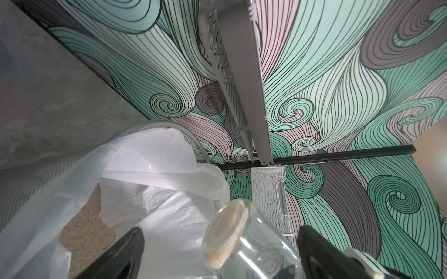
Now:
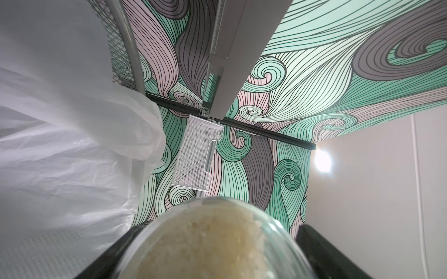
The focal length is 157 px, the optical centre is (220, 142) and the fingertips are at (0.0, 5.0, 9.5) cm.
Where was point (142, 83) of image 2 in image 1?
[207, 158]
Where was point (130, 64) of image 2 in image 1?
[200, 151]
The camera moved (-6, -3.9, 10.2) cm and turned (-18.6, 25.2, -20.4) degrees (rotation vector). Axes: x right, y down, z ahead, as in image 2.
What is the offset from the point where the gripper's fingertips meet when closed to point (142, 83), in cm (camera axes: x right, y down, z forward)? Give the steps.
Match in image 1: (207, 158)
Lens distortion: small
Without the rotation = (207, 158) rotated by (18.6, -25.2, 20.4) degrees = (133, 84)
Disparity in x = 133 − 142 = -9 px, too small to triangulate
Depth ≈ 13.6 cm
Right of the camera ≈ -6.8 cm
Down from the camera ≈ -4.8 cm
From the fingertips = (right, down, depth) − fingertips = (-6.8, -4.8, 13.6) − (0.0, 5.0, 9.5) = (-6.8, -9.8, 4.1) cm
Between the fingers? no
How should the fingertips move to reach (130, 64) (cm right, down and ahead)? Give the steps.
Match in image 1: (200, 151)
Lens distortion: small, but non-square pixels can throw off triangulation
Depth ≈ 11.9 cm
Right of the camera ≈ -6.9 cm
Down from the camera ≈ -5.6 cm
From the fingertips = (right, down, depth) − fingertips = (-6.9, -5.6, 11.9) − (0.0, 5.0, 9.5) = (-6.9, -10.6, 2.4) cm
Between the fingers? no
